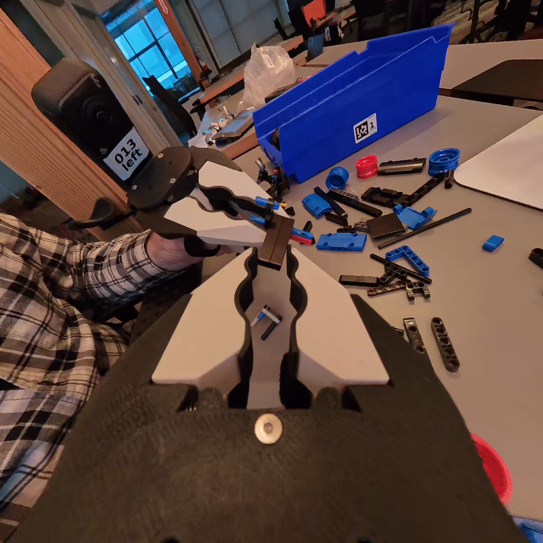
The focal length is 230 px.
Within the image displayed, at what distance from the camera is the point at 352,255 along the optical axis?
0.862 ft

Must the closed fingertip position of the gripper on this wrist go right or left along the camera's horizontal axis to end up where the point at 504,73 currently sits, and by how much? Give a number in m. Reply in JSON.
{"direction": "right", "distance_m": 0.382}

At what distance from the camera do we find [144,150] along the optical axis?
8.43 inches

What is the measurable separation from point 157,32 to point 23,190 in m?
4.358

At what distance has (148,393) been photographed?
0.195 feet

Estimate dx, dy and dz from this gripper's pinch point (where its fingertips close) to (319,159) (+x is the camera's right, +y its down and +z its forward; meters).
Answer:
(0.083, -0.179, 0.244)

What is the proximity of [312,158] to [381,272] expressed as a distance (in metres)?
0.254

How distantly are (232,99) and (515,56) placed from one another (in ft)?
4.450

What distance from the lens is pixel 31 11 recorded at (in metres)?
2.742

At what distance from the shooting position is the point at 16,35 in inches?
18.75

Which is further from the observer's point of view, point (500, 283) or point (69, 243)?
point (69, 243)

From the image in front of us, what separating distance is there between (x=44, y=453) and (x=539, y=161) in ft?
1.856

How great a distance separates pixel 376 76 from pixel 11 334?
0.548 metres

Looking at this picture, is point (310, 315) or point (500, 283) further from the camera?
point (500, 283)

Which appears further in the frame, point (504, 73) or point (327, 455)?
point (504, 73)

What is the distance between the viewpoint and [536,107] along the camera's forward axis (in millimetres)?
306

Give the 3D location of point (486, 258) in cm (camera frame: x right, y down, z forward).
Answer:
(18.8, -1.1, 19.9)

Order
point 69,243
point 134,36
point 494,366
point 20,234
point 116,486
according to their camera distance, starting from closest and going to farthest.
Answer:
1. point 116,486
2. point 494,366
3. point 20,234
4. point 69,243
5. point 134,36

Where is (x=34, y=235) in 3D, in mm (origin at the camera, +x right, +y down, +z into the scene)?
(-353, -54, 338)

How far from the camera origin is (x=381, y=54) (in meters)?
0.451

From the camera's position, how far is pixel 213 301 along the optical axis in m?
0.090

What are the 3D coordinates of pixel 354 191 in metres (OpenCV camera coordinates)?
(0.123, -0.119, 0.339)

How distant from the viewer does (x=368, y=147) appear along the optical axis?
0.401 m

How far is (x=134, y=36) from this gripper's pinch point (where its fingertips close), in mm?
7196

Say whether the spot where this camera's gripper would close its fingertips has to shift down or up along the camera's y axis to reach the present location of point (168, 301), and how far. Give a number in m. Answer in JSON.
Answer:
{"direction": "down", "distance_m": 0.057}

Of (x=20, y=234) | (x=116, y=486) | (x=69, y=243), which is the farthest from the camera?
(x=69, y=243)

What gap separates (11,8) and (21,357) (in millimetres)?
5023
